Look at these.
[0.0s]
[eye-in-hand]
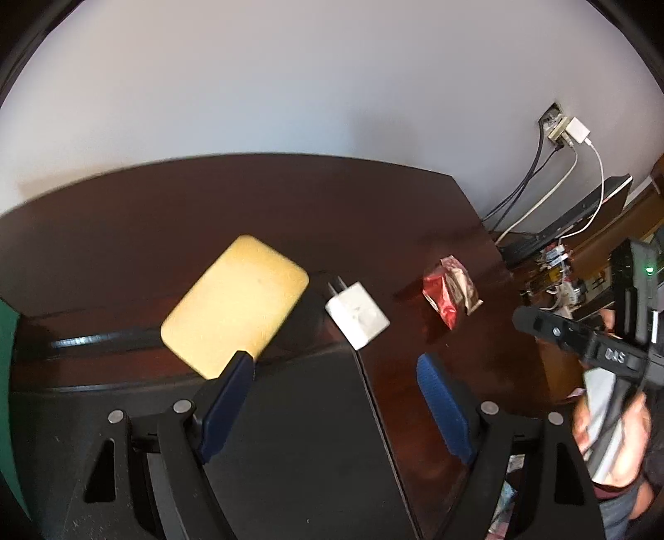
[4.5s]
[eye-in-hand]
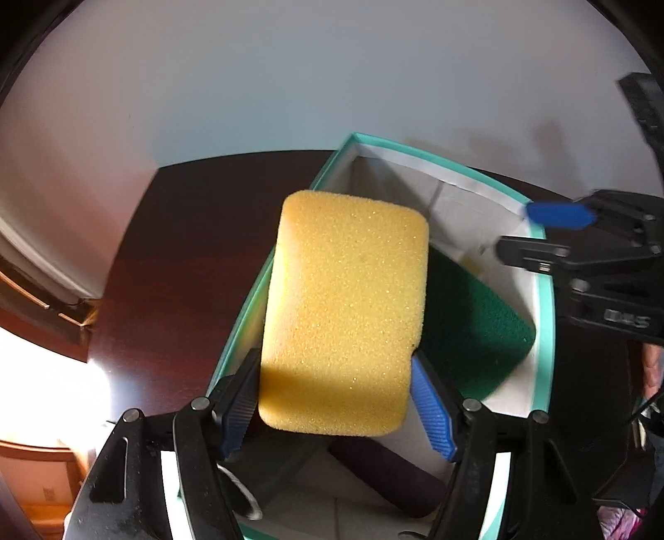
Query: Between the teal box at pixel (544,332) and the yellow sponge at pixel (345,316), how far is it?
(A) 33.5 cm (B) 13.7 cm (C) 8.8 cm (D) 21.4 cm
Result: B
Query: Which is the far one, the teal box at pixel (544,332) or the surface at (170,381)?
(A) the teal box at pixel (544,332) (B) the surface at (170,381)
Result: B
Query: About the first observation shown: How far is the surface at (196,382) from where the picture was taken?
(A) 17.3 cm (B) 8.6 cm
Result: A
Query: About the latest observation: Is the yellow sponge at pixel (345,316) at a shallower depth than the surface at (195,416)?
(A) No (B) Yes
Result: A
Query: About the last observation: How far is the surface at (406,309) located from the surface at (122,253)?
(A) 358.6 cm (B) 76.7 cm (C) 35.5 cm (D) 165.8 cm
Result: C
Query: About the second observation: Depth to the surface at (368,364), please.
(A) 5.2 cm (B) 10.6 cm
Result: B
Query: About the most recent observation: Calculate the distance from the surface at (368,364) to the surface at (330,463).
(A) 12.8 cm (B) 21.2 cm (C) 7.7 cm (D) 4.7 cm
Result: A
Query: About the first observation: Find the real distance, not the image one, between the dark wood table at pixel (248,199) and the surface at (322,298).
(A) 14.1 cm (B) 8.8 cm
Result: A
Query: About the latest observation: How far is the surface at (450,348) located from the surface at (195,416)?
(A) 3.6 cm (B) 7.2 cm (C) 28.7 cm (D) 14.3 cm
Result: D
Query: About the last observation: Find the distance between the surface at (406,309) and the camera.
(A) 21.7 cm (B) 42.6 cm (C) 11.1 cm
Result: C
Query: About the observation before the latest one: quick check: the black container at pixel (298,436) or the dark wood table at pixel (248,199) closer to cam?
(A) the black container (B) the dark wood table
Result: A
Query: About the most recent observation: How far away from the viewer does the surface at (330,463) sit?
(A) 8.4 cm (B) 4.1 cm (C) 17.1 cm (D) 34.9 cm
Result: C
